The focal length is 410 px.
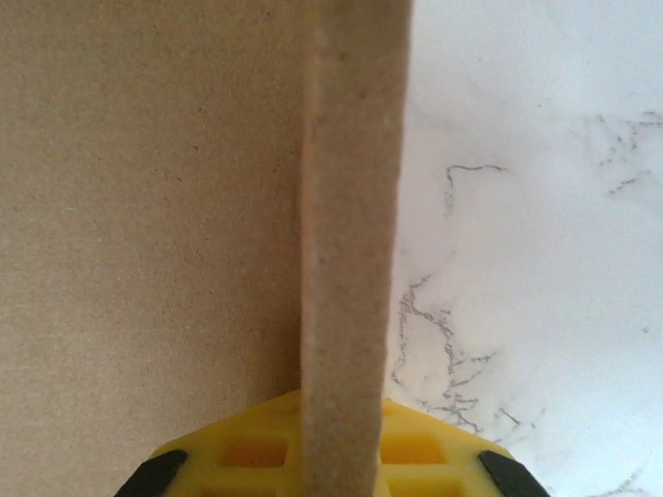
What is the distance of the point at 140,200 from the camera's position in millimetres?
78

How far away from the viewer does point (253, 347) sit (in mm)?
89

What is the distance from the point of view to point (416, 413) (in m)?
0.077

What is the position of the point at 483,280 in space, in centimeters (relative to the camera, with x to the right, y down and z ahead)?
(3.6, 0.7, 9.5)

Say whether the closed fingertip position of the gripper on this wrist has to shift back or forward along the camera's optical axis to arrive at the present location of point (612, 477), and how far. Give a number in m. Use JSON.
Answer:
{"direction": "forward", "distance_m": 0.024}

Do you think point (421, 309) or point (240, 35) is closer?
point (240, 35)

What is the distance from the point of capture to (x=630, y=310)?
10.3cm

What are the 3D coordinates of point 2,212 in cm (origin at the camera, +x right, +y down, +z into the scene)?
(-6.2, -0.7, 7.7)

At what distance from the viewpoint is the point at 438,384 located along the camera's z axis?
0.330ft

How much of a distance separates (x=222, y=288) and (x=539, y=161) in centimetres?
7.4

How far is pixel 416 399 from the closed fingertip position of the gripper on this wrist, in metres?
0.022

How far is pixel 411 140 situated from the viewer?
85 millimetres

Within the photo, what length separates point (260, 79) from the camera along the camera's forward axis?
76 mm

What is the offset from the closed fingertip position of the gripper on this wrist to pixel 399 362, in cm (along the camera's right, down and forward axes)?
(1.6, -0.9, 0.4)

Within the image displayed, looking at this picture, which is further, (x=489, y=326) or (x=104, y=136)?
(x=489, y=326)

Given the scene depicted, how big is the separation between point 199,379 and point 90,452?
0.030 m

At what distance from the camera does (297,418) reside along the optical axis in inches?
2.94

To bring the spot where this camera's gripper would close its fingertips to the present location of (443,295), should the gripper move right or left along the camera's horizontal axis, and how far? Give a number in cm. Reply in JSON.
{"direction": "right", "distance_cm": 2.6}

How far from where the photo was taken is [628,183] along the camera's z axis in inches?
3.72

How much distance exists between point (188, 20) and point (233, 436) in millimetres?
74

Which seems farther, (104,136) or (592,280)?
(592,280)

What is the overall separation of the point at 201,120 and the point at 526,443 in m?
0.114

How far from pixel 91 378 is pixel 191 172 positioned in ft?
0.162

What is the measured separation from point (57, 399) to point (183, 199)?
0.170 feet

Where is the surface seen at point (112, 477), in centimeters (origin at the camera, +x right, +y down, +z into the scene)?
(-5.0, 5.2, 9.3)
